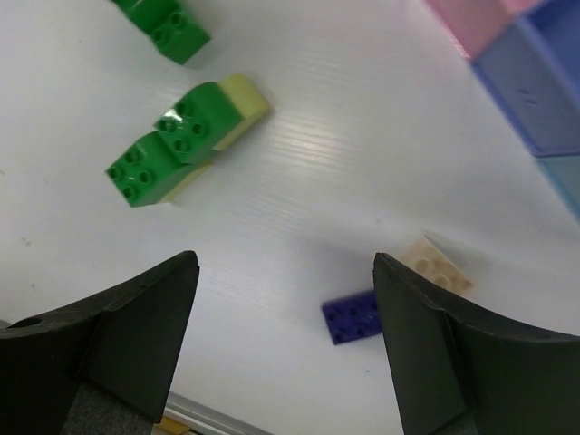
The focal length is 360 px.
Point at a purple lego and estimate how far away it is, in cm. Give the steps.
Location: (351, 316)
Opposite edges: (347, 297), (358, 339)
Size in pixels = sqrt((358 - 347)**2 + (339 - 297)**2) = 43 px
True size ~ 3.0 cm
Depth = focal length * true size / size in pixels = 360 * 3.0 / 43 = 25.1 cm
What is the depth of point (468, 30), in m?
0.21
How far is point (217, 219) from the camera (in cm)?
27.8
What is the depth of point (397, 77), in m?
0.24
